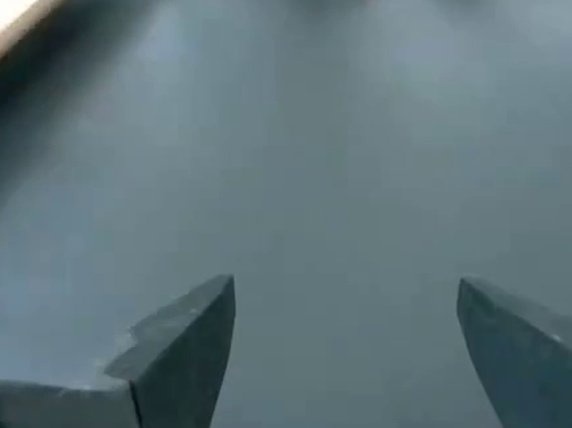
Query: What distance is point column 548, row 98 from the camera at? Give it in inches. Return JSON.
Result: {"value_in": 10.7}
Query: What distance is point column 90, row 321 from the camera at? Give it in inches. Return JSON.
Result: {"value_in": 8.3}
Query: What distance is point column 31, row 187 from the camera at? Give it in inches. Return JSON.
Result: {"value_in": 10.7}
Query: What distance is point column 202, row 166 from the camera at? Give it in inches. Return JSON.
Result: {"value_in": 10.5}
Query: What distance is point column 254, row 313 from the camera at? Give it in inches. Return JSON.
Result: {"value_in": 8.0}
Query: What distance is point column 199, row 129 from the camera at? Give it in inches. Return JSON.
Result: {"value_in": 11.4}
